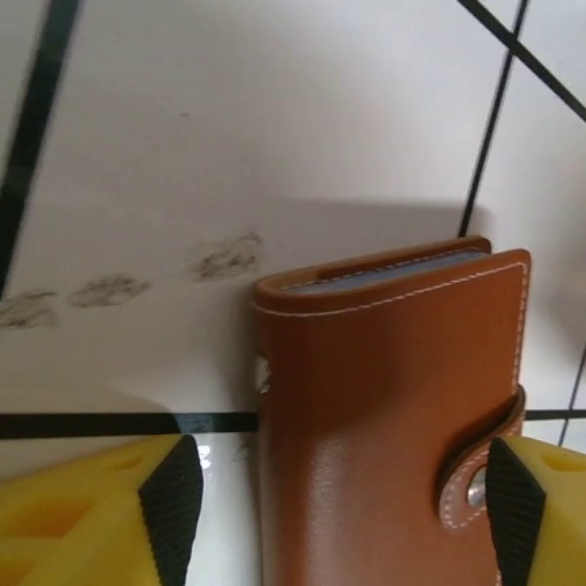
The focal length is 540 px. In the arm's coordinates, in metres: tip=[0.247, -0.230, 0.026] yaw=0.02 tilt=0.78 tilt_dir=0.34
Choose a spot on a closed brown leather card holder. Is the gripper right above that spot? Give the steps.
Closed brown leather card holder: at (378, 397)
Spot straight below the gripper: (334, 454)
Offset right in the picture ≈ 0.010 m
Offset up in the picture ≈ 0.008 m
Picture right, in the arm's axes = (cos(yaw), sin(yaw)) = (cos(0.02), sin(0.02)) = (1.000, 0.020)
Picture up, in the arm's axes = (-sin(yaw), cos(yaw)) = (-0.020, 1.000)
Move = offset right × picture right + offset up × picture up = 0.010 × (1.000, 0.020) + 0.008 × (-0.020, 1.000) = (0.010, 0.008) m
New position = tip + move = (0.247, -0.230) + (0.010, 0.008) = (0.257, -0.222) m
Length of the move = √(0.010² + 0.008²) = 0.013 m
Lined up (within 0.02 m)? 0.013 < 0.02, so yes
